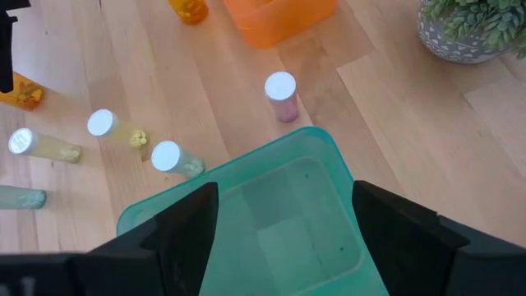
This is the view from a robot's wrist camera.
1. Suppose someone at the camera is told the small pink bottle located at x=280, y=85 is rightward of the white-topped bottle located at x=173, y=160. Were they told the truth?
yes
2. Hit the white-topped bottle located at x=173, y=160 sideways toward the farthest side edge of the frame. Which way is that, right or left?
right
